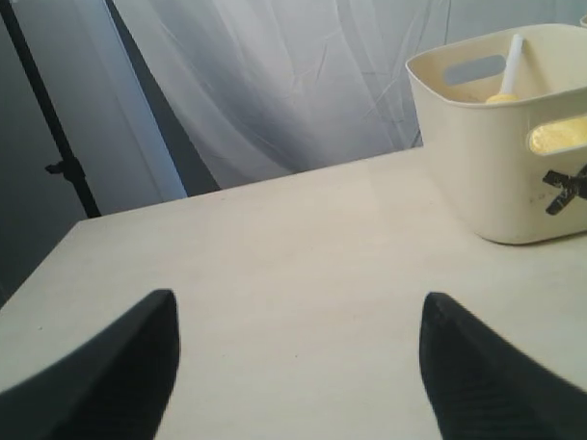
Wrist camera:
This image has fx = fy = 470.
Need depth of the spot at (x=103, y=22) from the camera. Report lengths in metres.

about 0.937 metres

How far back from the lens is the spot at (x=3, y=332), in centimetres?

about 53.1 centimetres

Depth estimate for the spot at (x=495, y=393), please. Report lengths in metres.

about 0.080 metres

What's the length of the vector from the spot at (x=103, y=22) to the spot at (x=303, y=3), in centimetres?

about 45.4 centimetres

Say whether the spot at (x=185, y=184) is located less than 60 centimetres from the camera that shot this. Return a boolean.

false

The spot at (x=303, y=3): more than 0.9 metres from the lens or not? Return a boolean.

false

